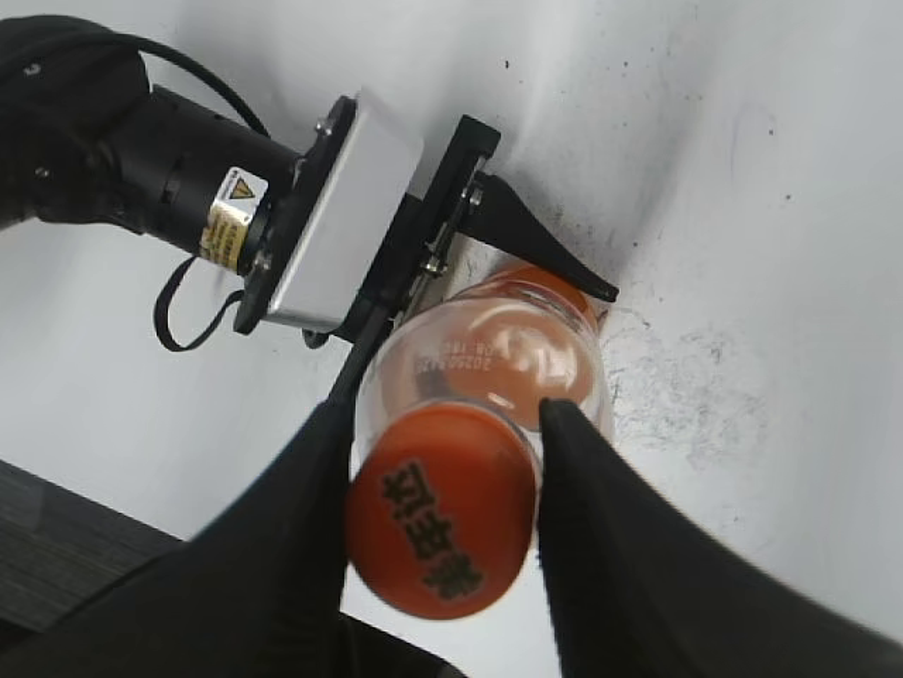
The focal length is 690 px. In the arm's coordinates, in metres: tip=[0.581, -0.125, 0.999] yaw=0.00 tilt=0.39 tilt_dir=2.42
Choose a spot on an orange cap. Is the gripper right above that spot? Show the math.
Orange cap: at (440, 504)
Where the gripper would land: (447, 458)
Offset right in the picture ≈ 0.005 m
Offset up in the picture ≈ 0.000 m
Picture right, in the arm's axes = (cos(yaw), sin(yaw)) = (cos(0.00), sin(0.00)) = (1.000, 0.000)
Picture up, in the arm's axes = (-sin(yaw), cos(yaw)) = (0.000, 1.000)
Move = offset right × picture right + offset up × picture up = 0.005 × (1.000, 0.000) + 0.000 × (0.000, 1.000) = (0.005, 0.000) m
Target = tip + move = (0.581, -0.125) + (0.005, 0.000) = (0.586, -0.125) m
Distance to move = √(0.005² + 0.000²) = 0.005 m
Lined up (within 0.02 m)? 0.005 < 0.02, so yes
